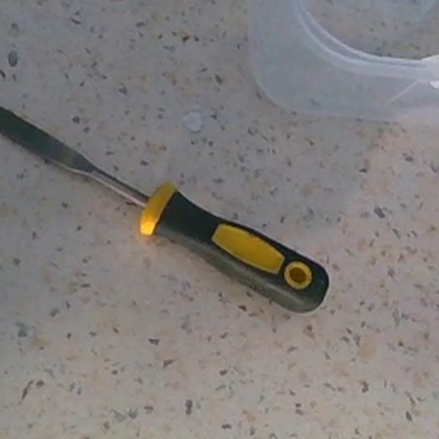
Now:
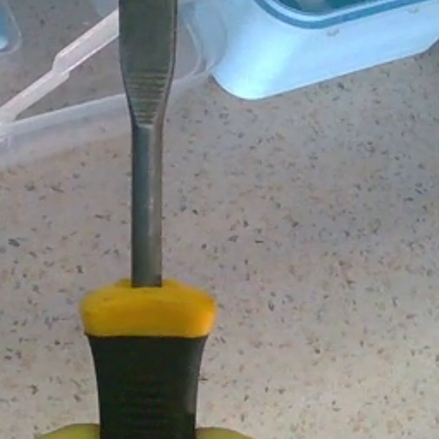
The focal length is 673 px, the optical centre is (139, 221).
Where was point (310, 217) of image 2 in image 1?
out of view
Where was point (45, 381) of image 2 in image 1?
[378, 382]
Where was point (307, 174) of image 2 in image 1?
out of view
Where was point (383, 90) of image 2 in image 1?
out of view
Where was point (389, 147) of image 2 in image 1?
out of view
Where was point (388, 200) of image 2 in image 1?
out of view
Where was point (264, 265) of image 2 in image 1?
out of view
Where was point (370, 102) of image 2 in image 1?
out of view
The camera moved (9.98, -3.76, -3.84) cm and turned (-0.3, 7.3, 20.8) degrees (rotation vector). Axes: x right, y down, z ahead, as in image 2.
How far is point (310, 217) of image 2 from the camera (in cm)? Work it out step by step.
In image 1: out of view, so can't triangulate
Estimated depth ≈ 31.6 cm
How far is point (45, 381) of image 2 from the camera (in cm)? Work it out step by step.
In image 1: (378, 382)
Lens distortion: small
Corrected for the turn = (378, 382) rotated by (0.3, -7.3, -20.8) degrees = (325, 296)
Parallax in x = 325 - 45 = 280 px
Pixels from centre = 325 - 139 = 186 px
Depth = (focal length × move right - pixels from centre × move ahead) / parallax = (673 × 9.98 - 186 × (-3.84)) / 280 = (6716.54 - (-714.24)) / 280 = 7430.78 / 280 = 26.5 cm
